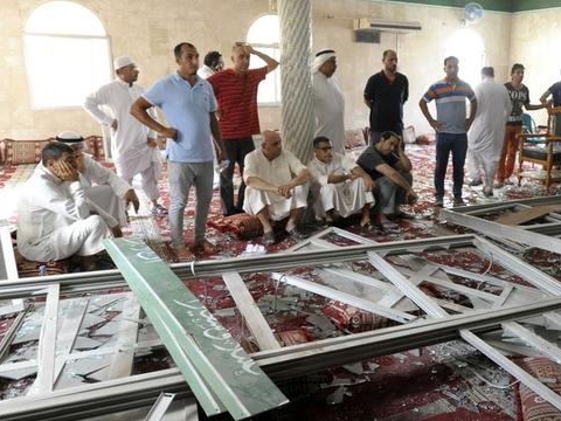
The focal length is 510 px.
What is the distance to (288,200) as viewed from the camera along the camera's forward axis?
16.2 ft

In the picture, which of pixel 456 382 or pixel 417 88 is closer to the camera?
pixel 456 382

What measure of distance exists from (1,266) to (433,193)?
5.10m

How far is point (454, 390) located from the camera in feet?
7.92

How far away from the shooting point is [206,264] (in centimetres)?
308

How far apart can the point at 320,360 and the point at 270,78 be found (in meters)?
10.2

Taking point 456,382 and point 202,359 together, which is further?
point 456,382

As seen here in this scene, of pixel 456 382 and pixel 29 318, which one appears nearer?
pixel 456 382

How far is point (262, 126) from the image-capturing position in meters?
11.5

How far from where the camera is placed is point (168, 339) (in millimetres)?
2117

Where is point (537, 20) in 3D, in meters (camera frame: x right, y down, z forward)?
(6.86, -5.08, 13.31)

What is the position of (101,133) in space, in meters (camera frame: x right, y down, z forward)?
(-3.45, -1.48, 10.06)

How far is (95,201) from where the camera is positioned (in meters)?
4.49

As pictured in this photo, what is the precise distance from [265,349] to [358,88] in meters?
10.9

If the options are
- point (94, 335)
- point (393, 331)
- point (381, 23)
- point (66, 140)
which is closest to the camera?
point (393, 331)

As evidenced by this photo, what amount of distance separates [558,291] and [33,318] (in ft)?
10.3

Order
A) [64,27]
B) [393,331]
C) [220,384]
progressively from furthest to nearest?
[64,27]
[393,331]
[220,384]

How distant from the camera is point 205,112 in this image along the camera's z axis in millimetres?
4315

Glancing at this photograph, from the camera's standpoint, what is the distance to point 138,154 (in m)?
5.84

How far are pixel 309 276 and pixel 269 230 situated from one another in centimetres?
113

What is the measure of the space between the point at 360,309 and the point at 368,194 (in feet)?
7.53

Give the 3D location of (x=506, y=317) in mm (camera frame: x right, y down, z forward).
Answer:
(1103, 521, 2475)

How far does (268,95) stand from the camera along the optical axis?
11.6 meters
